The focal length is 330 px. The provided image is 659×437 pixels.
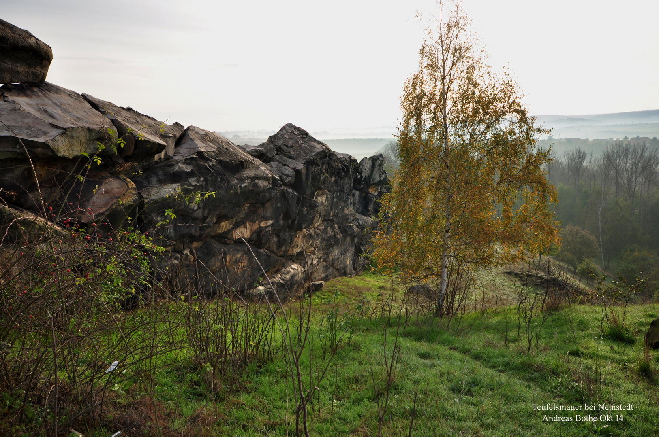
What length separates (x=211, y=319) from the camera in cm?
536

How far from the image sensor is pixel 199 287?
17.3 ft

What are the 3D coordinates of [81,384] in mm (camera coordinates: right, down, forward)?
(-2529, 1695, 3387)

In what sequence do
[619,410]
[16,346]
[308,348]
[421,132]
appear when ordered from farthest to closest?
1. [421,132]
2. [308,348]
3. [619,410]
4. [16,346]

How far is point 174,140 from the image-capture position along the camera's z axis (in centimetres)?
1210

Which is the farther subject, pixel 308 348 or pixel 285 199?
pixel 285 199

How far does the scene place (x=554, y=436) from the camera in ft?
12.7

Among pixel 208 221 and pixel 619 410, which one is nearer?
pixel 619 410

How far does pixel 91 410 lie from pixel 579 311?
10.7m

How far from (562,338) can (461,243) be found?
469cm

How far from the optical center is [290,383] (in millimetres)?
5141

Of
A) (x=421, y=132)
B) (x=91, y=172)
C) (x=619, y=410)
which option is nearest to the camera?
(x=619, y=410)

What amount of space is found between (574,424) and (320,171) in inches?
656

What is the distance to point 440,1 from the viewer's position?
41.0ft

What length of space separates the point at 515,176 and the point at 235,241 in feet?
36.3

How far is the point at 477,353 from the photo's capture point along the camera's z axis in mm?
6996

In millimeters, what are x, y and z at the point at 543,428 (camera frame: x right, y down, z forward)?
(2602, 2558, 4039)

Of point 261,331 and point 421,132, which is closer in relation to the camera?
point 261,331

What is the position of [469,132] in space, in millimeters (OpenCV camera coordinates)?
(5090, -3145, 12086)

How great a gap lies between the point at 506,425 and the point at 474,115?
10.5 meters

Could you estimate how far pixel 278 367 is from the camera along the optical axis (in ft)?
18.3

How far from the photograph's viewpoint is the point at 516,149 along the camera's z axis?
38.7 ft

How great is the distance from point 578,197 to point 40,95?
68.3m
